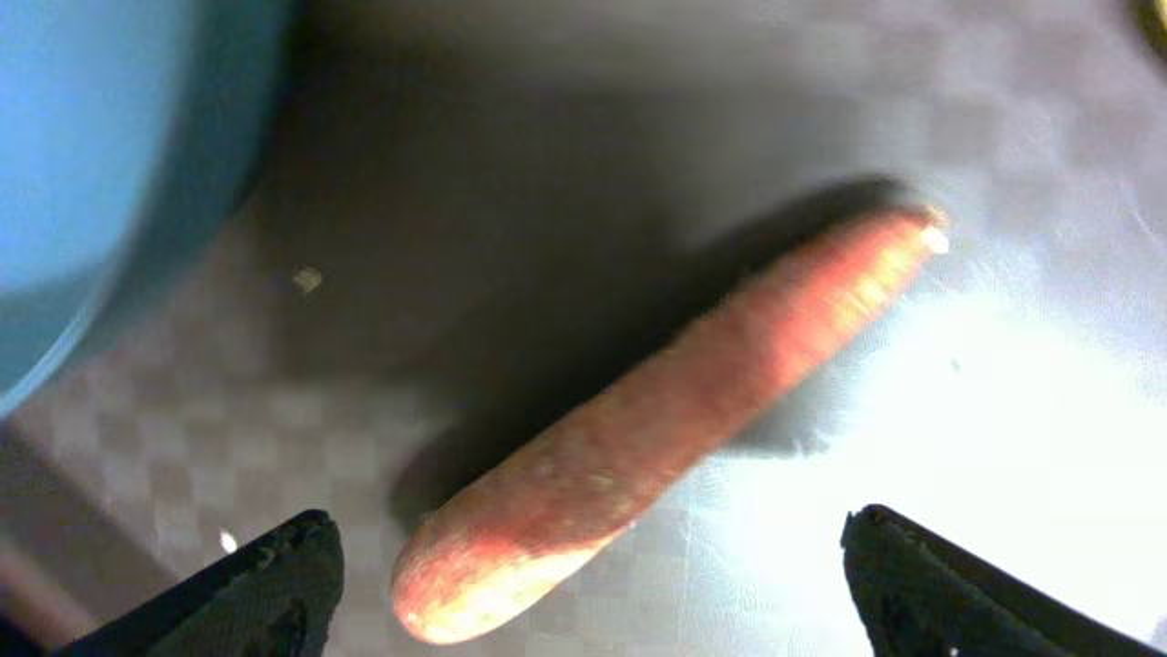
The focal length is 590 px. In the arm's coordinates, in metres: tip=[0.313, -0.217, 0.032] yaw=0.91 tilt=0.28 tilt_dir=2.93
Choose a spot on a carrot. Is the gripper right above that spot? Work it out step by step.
Carrot: pixel (537, 517)
Spot straight below the gripper: (593, 496)
Gap right in the picture ≈ -0.011 m
Gap up in the picture ≈ -0.004 m
Picture right, in the arm's axes = (cos(yaw), sin(yaw)) = (cos(0.91), sin(0.91)) = (0.614, 0.790)
Picture up, in the arm's axes = (-sin(yaw), cos(yaw)) = (-0.790, 0.614)
Move = gap right × picture right + gap up × picture up = -0.011 × (0.614, 0.790) + (-0.004) × (-0.790, 0.614) = (-0.004, -0.011) m
New position = tip + move = (0.313, -0.217) + (-0.004, -0.011) = (0.309, -0.228) m
Length of the move = √((-0.004)² + (-0.011)²) = 0.012 m
Lined up (within 0.02 m)? 0.012 < 0.02, so yes
